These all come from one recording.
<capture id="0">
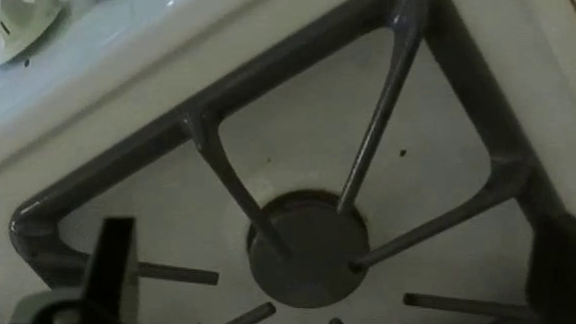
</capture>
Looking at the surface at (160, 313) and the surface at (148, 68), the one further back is the surface at (160, 313).
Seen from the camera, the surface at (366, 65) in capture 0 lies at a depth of 38 centimeters.
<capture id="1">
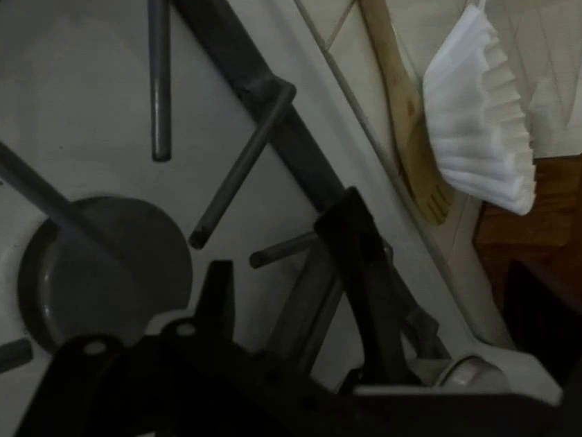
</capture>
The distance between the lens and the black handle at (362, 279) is 20 centimeters.
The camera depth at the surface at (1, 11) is 17 centimeters.
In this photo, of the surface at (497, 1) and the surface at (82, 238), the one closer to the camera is the surface at (82, 238).
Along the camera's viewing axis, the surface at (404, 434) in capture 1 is 8 centimeters out.
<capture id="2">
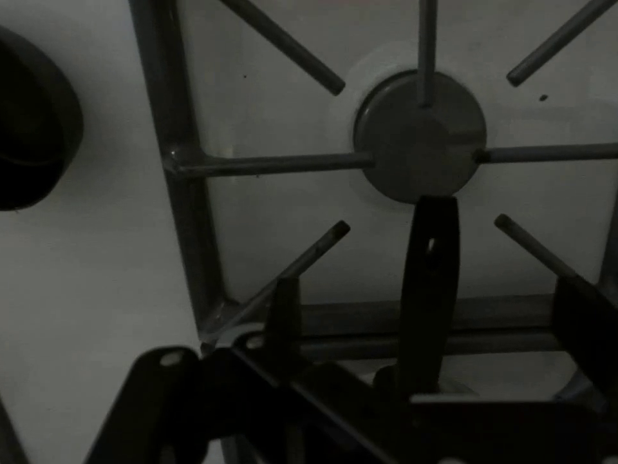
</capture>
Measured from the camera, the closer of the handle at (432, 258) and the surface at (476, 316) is the handle at (432, 258).
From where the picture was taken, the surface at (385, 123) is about 24 centimeters away.
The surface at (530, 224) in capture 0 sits 42 centimeters from the camera.
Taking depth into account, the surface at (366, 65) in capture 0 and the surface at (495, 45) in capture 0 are 6 centimeters apart.
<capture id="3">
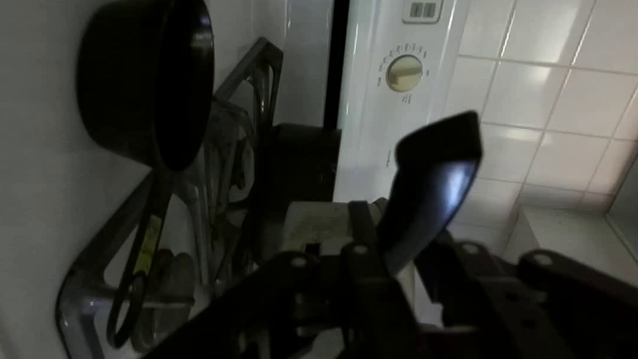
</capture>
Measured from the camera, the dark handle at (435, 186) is 12 centimeters away.
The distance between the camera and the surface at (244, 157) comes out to 47 centimeters.
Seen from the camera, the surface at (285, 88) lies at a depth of 65 centimeters.
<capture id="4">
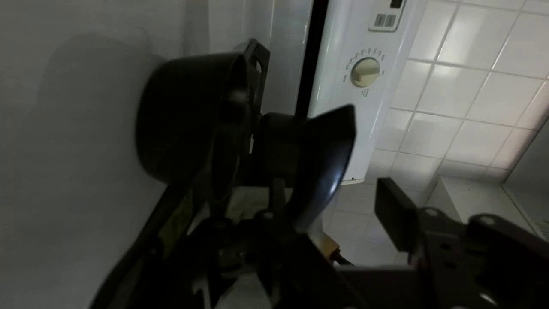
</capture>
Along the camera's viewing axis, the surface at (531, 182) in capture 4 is 73 centimeters out.
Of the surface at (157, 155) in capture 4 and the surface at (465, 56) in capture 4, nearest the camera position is the surface at (157, 155) in capture 4.
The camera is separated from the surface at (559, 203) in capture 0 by 41 centimeters.
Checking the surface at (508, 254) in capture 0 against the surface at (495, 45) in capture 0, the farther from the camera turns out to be the surface at (508, 254) in capture 0.
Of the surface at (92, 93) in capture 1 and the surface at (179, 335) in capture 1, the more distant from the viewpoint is the surface at (92, 93) in capture 1.
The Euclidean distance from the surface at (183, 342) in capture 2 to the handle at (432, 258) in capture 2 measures 19 centimeters.
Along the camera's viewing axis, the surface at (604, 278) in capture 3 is 11 centimeters out.
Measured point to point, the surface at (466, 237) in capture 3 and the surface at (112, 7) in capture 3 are 81 centimeters apart.
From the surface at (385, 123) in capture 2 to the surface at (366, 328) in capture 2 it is 13 centimeters.
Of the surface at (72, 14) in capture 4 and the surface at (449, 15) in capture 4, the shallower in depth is the surface at (72, 14) in capture 4.
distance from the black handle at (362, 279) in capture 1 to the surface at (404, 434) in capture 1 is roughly 12 centimeters
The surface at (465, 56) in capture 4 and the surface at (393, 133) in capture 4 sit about 21 centimeters from each other.
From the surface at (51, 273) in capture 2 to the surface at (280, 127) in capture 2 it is 16 centimeters.
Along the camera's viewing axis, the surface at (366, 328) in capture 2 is 30 centimeters out.
